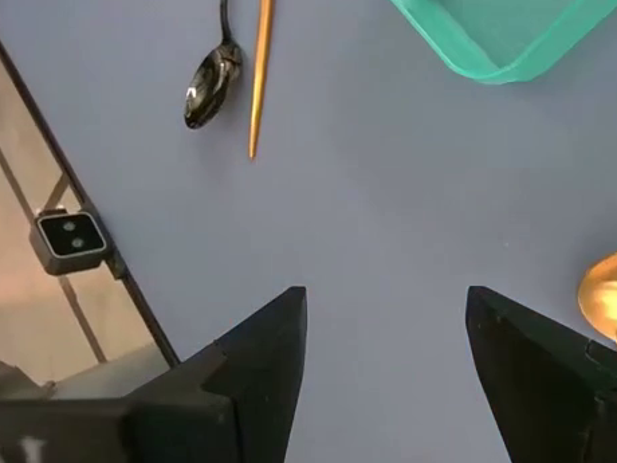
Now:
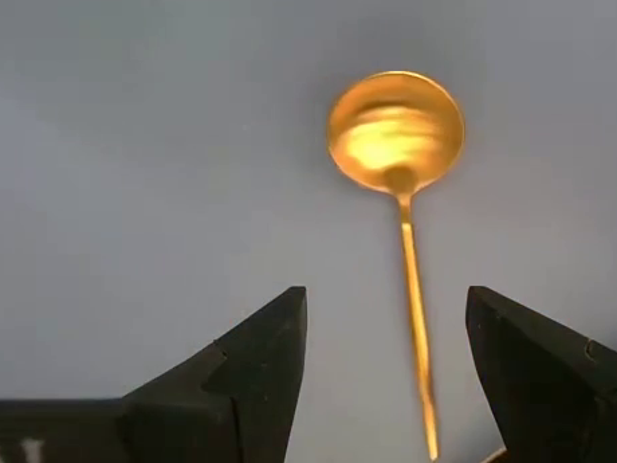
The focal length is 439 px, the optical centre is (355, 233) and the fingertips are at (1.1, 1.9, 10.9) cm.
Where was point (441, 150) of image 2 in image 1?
out of view
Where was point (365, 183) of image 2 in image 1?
[599, 326]
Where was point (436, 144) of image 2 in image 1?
out of view
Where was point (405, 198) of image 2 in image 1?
out of view
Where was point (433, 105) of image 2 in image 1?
out of view
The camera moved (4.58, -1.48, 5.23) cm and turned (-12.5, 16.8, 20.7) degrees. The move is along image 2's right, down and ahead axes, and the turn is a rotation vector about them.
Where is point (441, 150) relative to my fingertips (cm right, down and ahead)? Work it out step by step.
Same point in image 1: out of view, so can't triangulate
Depth ≈ 15.7 cm
Right of the camera = (x - centre x) * depth / focal length = (441 - 355) * 15.7 / 439 = 3.1 cm
Down from the camera = (y - centre y) * depth / focal length = (150 - 233) * 15.7 / 439 = -3.0 cm
From the fingertips = (right, down, depth) - fingertips = (3.1, -3.0, 15.7) - (1.1, 1.9, 10.9) = (2.0, -4.9, 4.8) cm
Between the fingers? no
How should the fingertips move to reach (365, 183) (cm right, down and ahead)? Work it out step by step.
Same point in image 1: (599, 326)
Lens distortion: small
Without the rotation = (599, 326) rotated by (12.5, -16.8, -20.7) degrees = (450, 165)
Parallax in x = 450 - 365 = 85 px
Pixels from centre = 450 - 355 = 95 px
Depth = (focal length * move right - pixels from centre * move ahead) / parallax = (439 * 4.58 - 95 * 5.23) / 85 = (2010.62 - 496.85) / 85 = 1513.77 / 85 = 17.8 cm
Right of the camera = (x - centre x) * depth / focal length = (365 - 355) * 17.8 / 439 = 0.4 cm
Down from the camera = (y - centre y) * depth / focal length = (183 - 233) * 17.8 / 439 = -2.0 cm
From the fingertips = (right, down, depth) - fingertips = (0.4, -2.0, 17.8) - (1.1, 1.9, 10.9) = (-0.7, -3.9, 6.9) cm
Between the fingers? no
